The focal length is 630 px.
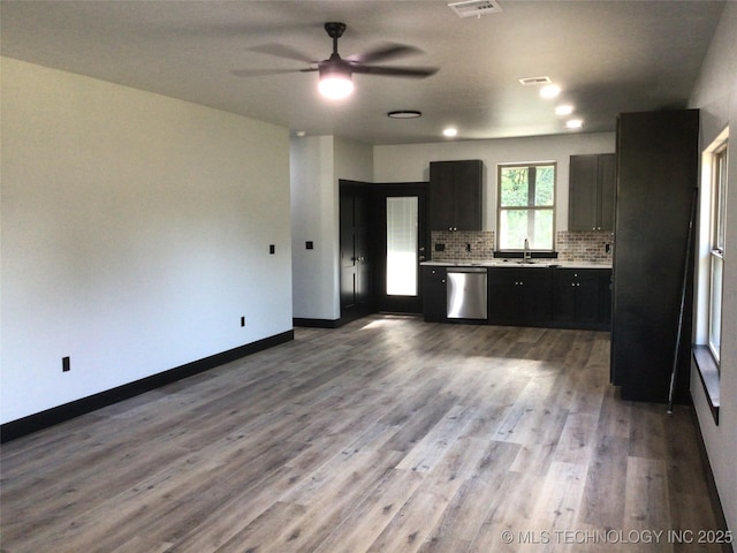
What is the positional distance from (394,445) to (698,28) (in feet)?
10.3

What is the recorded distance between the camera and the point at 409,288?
377 inches

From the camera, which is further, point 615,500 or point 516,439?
point 516,439

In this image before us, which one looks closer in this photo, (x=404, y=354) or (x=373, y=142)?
(x=404, y=354)

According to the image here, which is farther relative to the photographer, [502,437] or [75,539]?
[502,437]

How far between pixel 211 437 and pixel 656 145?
3.91m

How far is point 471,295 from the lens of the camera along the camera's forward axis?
28.6ft

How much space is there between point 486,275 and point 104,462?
5881 mm

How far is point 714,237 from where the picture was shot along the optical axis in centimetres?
449

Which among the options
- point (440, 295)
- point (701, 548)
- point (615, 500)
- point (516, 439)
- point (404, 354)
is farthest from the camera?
point (440, 295)

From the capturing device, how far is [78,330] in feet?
15.6

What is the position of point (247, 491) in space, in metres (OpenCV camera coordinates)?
(-0.66, 1.17, 3.41)

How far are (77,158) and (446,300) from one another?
17.9ft

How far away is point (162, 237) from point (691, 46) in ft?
14.3

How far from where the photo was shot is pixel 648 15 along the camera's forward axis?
3.45m

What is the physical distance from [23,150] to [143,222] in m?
1.23

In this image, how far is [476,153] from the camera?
357 inches

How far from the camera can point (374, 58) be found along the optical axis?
14.1 ft

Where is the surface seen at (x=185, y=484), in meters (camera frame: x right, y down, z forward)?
(-1.02, 1.16, 3.51)

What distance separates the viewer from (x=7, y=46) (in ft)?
12.9

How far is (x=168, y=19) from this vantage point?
347 cm

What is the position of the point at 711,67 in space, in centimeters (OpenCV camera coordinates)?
(219, -134, 402)

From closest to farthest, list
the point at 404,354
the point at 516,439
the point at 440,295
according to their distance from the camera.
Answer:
the point at 516,439 < the point at 404,354 < the point at 440,295
